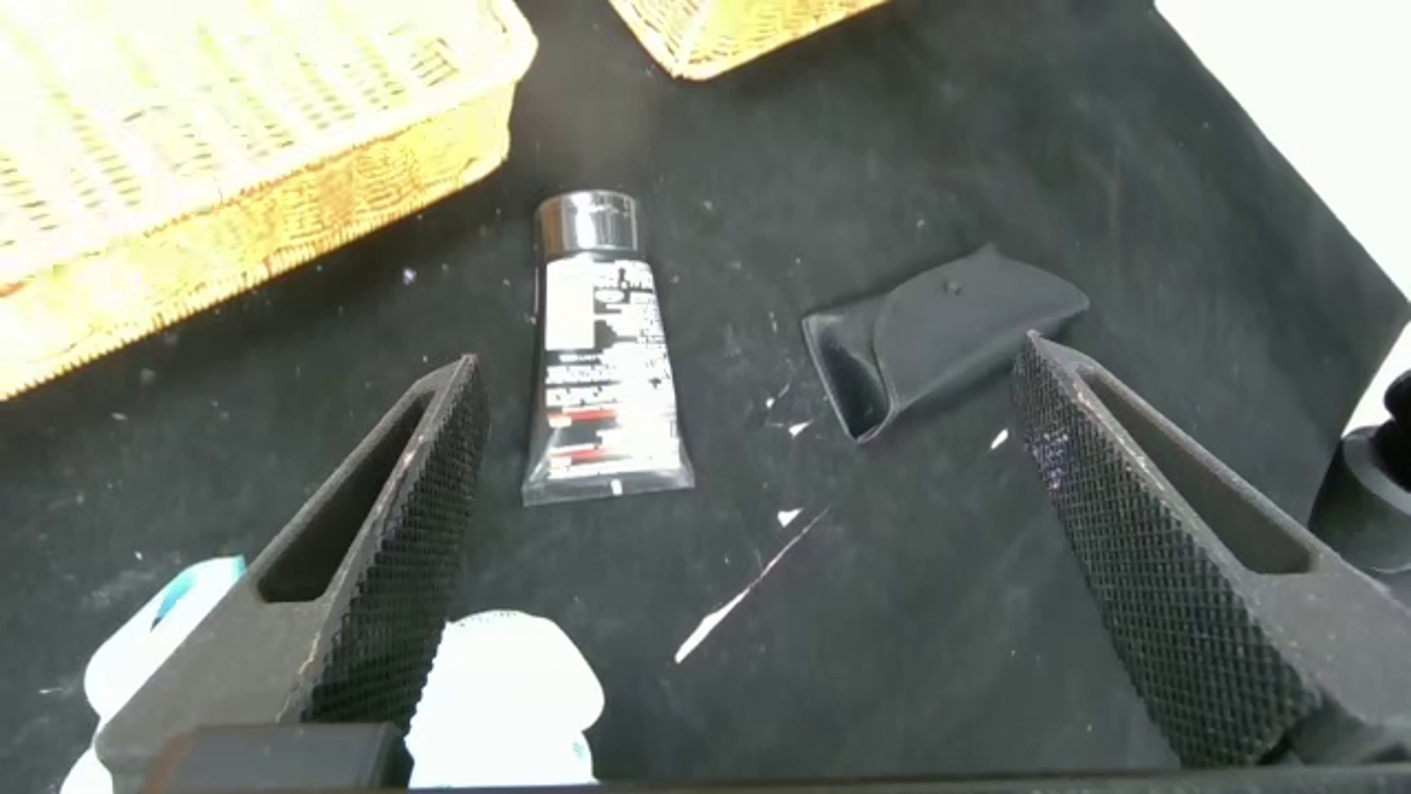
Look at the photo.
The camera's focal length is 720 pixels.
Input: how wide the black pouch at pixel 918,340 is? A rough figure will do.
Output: 7 cm
